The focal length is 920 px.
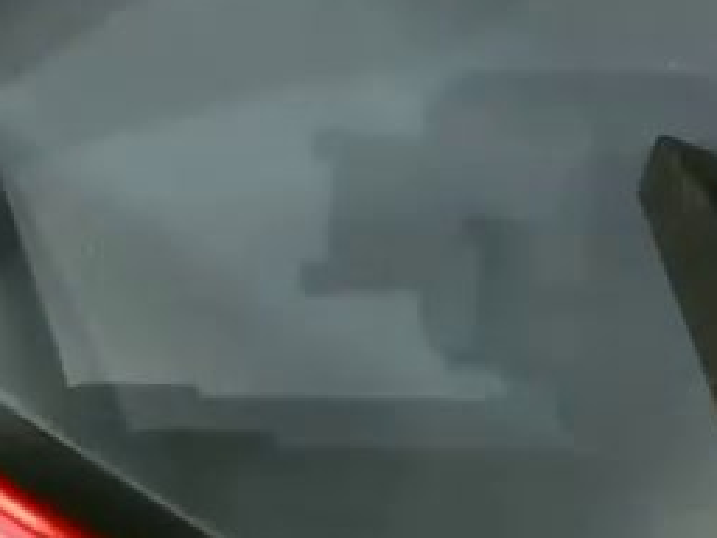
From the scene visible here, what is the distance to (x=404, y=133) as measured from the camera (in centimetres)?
14.5

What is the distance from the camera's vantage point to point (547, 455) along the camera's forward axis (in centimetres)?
14.0

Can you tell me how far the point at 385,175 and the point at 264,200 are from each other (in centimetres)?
1.9

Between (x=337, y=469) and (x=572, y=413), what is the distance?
3.5 cm

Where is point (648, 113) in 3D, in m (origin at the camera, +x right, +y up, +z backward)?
(0.045, 0.025, -0.153)

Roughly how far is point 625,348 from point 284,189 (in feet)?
0.182

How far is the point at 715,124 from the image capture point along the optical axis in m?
0.154

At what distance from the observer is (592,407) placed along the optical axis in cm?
14.2

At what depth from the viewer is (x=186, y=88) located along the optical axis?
14.0cm

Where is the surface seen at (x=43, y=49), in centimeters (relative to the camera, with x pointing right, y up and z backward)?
(-4.9, 3.4, -13.7)

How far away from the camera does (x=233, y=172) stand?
0.139 metres

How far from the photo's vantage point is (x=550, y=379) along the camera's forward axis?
0.142 m

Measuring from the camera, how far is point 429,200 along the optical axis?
0.472 feet

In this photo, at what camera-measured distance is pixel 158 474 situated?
0.130 meters

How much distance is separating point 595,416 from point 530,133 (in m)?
0.043

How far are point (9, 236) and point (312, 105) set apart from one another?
5.0 centimetres

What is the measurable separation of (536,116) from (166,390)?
0.234 ft

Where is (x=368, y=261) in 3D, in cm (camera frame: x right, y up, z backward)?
(0.1, 0.1, -14.0)
